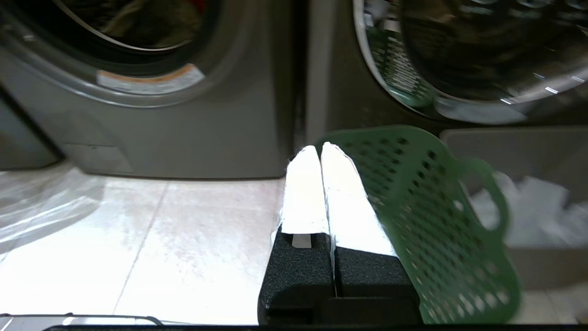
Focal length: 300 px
Measured from the camera, the surface at (49, 192) is 87 centimeters away.
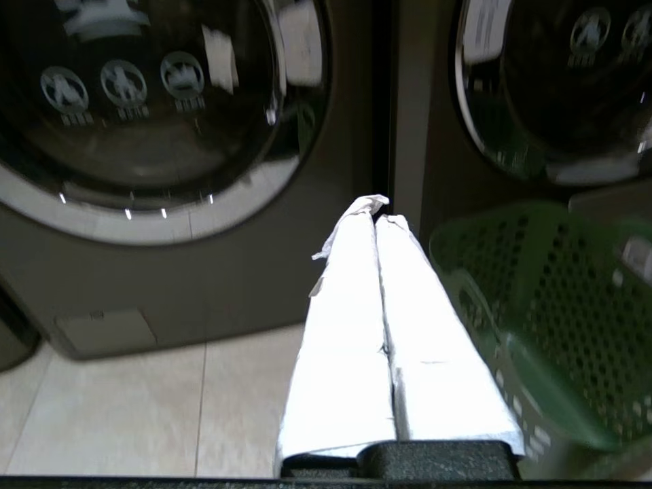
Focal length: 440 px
Measured from the camera, the surface at (72, 168) is 65 centimeters away.
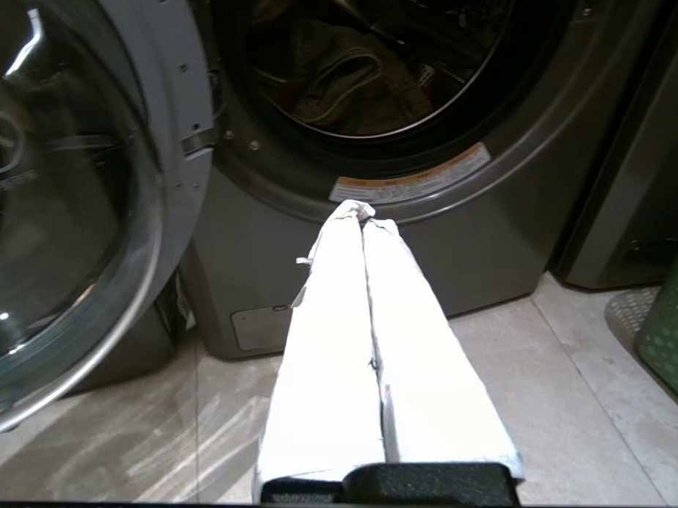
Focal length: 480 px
Measured from the camera, the surface at (478, 236) is 79 centimeters away.
